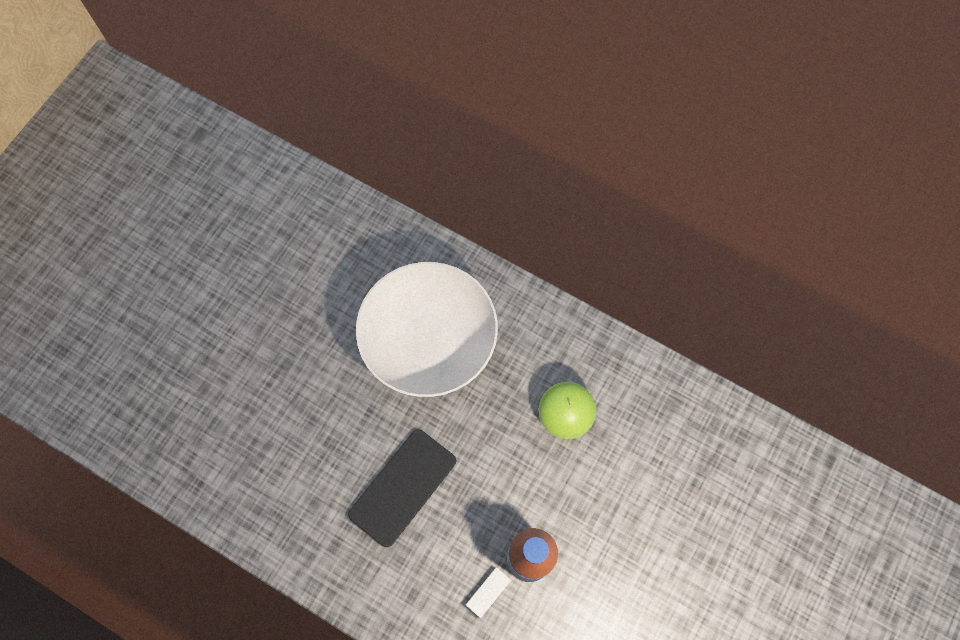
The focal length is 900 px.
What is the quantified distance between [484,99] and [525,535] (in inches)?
55.21

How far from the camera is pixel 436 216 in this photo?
2.145 metres

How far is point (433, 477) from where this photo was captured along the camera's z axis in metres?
1.238

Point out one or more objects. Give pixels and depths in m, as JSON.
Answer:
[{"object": "bottle", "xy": [532, 555], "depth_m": 1.064}, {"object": "phone", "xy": [402, 488], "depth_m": 1.233}]

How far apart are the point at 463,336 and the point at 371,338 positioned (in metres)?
0.132

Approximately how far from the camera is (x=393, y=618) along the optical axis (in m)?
1.188

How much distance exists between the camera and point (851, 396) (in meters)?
2.006

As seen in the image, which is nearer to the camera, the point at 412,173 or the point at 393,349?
the point at 393,349

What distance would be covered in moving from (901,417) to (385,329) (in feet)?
4.220

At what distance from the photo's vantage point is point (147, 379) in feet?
4.233

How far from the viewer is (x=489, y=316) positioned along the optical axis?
4.173 feet

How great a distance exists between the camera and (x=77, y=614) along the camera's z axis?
1813mm

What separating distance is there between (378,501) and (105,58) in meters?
0.849

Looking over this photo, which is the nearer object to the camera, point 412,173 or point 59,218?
point 59,218

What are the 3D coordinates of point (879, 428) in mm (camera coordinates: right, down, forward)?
(878, 238, 1983)

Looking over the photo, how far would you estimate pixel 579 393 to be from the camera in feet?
3.986

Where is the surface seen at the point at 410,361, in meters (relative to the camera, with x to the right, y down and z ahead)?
(-0.100, 0.060, 1.295)

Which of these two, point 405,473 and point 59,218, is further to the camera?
point 59,218
